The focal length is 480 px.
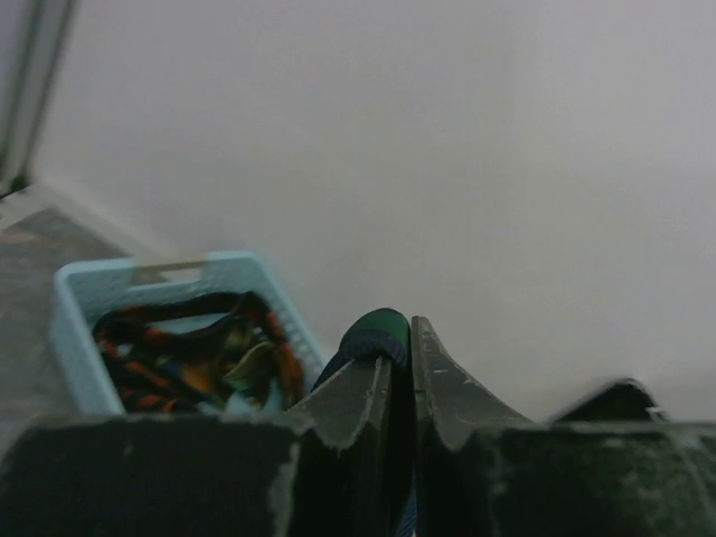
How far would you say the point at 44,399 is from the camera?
438mm

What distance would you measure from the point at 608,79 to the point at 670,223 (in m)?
0.164

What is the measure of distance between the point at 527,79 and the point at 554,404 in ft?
1.363

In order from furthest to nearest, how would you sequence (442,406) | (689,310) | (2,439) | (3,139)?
(3,139) → (689,310) → (2,439) → (442,406)

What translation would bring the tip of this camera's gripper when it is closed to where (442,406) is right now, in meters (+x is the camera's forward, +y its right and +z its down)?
(-0.067, 0.000, 0.005)

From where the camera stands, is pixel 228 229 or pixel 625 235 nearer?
pixel 625 235

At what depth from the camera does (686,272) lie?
0.482 m

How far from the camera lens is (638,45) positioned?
0.388 metres

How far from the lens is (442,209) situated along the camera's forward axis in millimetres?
512

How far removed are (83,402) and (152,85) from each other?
1.019 feet

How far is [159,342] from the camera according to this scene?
47.0 cm

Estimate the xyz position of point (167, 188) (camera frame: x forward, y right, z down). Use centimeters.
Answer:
(57.6, -21.5, -9.1)

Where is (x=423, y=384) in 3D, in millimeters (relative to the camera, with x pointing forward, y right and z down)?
(93, 13, 23)

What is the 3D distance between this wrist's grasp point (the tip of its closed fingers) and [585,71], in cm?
37.5

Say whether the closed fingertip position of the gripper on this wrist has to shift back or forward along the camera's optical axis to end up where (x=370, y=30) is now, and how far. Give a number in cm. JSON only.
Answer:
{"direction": "forward", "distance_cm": 28.7}

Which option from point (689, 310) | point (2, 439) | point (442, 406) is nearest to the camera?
point (442, 406)

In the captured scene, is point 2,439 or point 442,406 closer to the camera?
point 442,406

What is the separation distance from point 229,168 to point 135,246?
16.3 centimetres

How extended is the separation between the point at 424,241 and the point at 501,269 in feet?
0.305

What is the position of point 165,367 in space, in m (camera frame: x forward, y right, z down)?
(0.466, -0.176, 0.091)

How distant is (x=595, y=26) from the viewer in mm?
389

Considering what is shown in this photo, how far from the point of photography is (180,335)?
1.590ft

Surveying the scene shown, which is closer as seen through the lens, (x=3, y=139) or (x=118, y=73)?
(x=118, y=73)

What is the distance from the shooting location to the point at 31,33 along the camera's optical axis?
1.595 feet

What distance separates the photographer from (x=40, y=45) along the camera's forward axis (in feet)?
1.628

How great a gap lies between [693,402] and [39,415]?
0.699 meters

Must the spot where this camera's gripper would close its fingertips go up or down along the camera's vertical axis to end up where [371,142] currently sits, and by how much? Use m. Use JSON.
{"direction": "up", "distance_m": 0.146}
